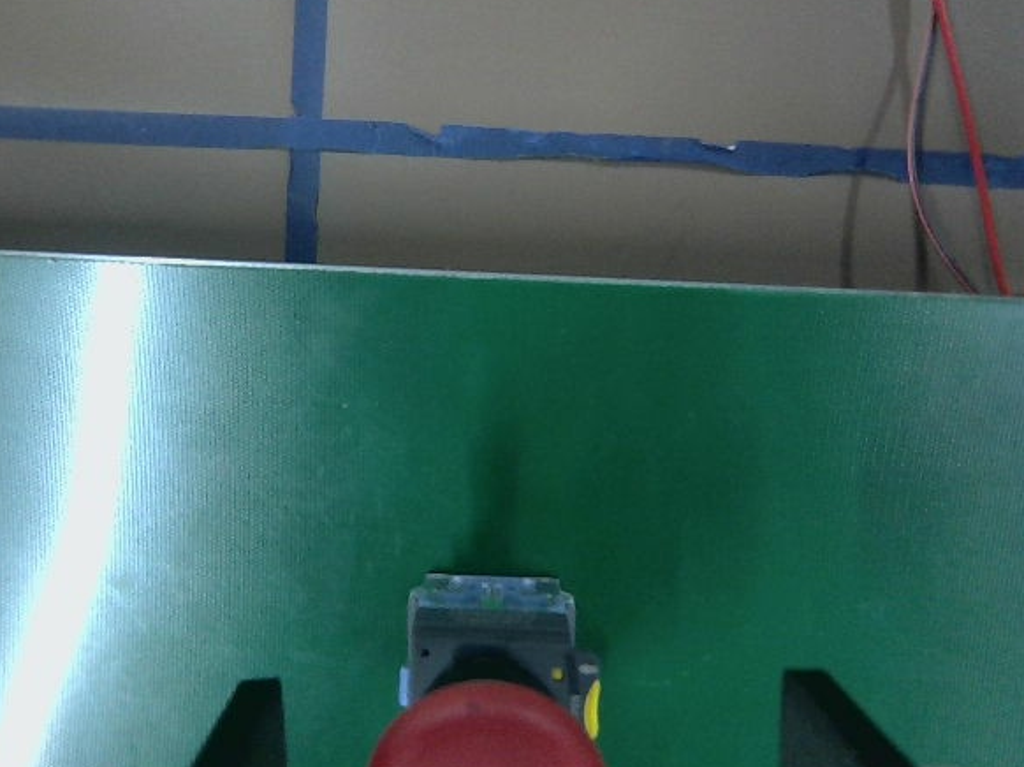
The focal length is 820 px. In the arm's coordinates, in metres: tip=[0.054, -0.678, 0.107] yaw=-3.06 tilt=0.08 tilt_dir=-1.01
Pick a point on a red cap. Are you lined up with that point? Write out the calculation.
Red cap: at (484, 748)
Spot straight below the gripper: (526, 690)
Error right in the picture ≈ -0.007 m
Error up in the picture ≈ 0.000 m
Picture right, in the arm's axes = (cos(yaw), sin(yaw)) = (cos(-3.06), sin(-3.06)) = (-0.997, -0.082)
Picture up, in the arm's axes = (-sin(yaw), cos(yaw)) = (0.082, -0.997)
Move = error right × picture right + error up × picture up = -0.007 × (-0.997, -0.082) + 0.000 × (0.082, -0.997) = (0.007, 0.001) m
Goal = tip + move = (0.054, -0.678) + (0.007, 0.001) = (0.061, -0.677) m
Length of the move = √(0.007² + 0.001²) = 0.007 m
Lined up (within 0.02 m)? 0.007 < 0.02, so yes
